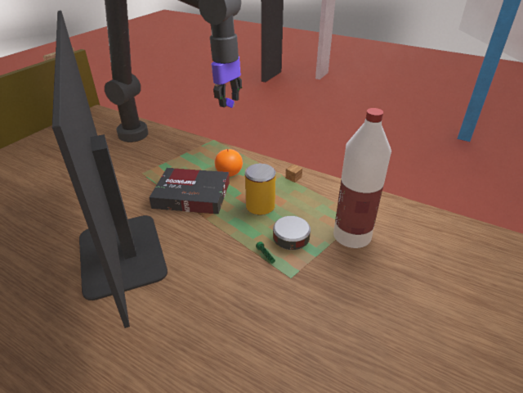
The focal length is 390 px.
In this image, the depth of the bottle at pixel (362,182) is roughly 0.778 metres.
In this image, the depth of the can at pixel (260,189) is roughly 0.924 metres.
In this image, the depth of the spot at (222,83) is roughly 1.017 metres.
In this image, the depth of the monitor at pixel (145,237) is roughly 0.903 metres.
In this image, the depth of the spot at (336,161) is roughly 2.743 metres.
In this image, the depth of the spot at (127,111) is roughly 1.226 metres.
